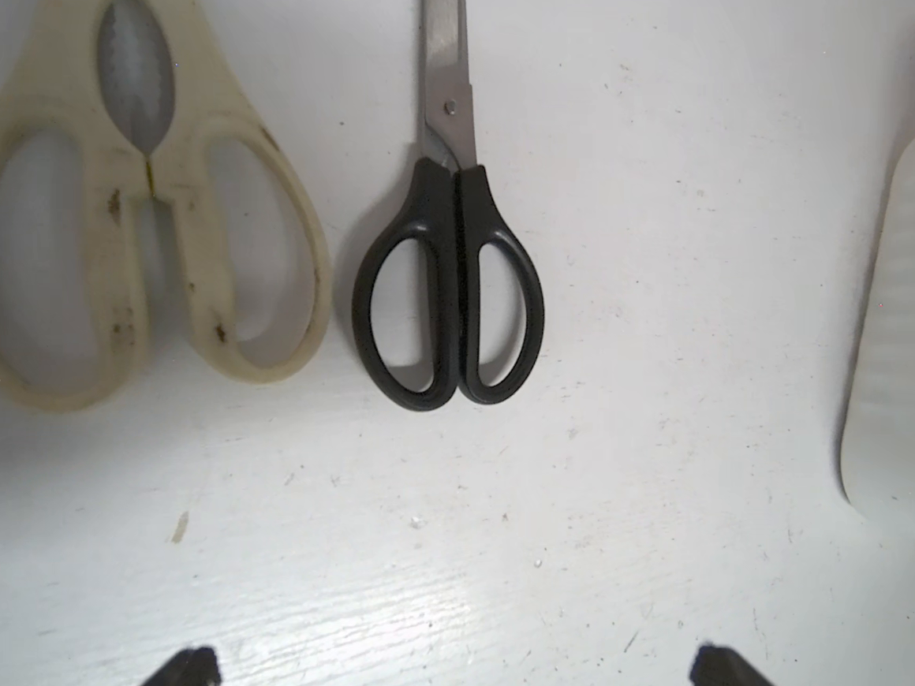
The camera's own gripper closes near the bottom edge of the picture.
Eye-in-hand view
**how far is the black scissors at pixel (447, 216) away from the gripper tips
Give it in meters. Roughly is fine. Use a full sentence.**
From the fingertips, the distance to the black scissors at pixel (447, 216) comes to 0.12 meters.

